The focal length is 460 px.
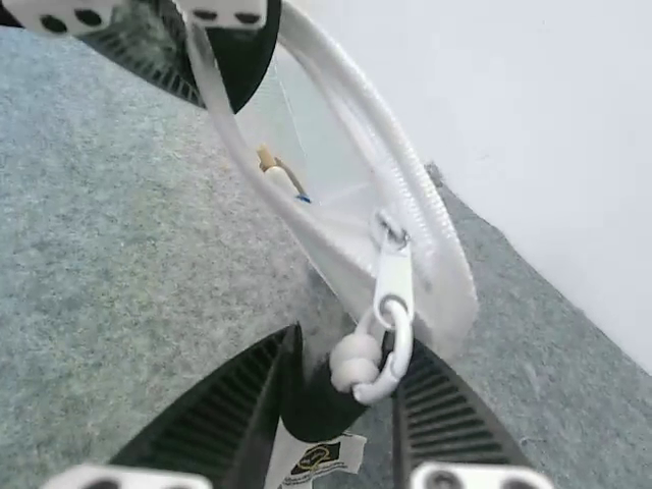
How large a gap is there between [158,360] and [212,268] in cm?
7.2

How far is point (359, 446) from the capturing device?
0.226 metres

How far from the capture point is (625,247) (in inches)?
14.64

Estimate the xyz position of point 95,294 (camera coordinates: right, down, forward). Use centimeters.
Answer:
(-13.1, 2.7, 25.2)

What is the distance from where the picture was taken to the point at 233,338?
0.855 feet

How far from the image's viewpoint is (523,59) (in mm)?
406

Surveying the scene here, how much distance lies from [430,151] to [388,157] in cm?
37.3

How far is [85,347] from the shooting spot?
230 millimetres

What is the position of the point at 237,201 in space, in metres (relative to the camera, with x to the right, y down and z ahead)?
(-0.074, -0.033, 0.348)

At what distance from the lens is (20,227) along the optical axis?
266mm

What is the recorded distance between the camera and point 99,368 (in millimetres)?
225

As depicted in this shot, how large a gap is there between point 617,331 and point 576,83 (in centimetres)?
20.9

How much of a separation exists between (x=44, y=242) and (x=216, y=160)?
14.7cm

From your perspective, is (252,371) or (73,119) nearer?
(252,371)

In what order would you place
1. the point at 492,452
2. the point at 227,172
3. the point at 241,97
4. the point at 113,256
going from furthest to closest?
the point at 227,172 → the point at 113,256 → the point at 241,97 → the point at 492,452

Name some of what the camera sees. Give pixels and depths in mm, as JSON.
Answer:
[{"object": "zip", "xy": [413, 173], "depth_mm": 135}, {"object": "slider", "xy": [387, 229], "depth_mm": 133}]

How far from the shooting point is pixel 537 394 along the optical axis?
1.061ft

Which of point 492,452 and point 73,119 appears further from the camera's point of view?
point 73,119
